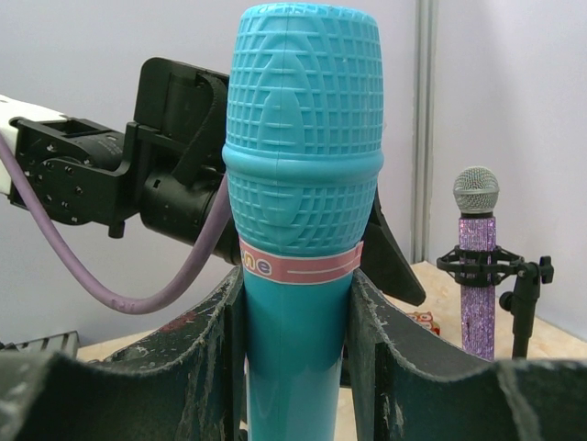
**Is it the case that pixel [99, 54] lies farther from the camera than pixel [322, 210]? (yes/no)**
Yes

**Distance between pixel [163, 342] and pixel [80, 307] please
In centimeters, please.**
71.5

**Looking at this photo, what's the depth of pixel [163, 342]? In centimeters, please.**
8.3

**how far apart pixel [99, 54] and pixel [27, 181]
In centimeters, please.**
44.2

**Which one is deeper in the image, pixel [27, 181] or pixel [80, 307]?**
pixel [80, 307]

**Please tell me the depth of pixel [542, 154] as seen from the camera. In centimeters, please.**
62.4

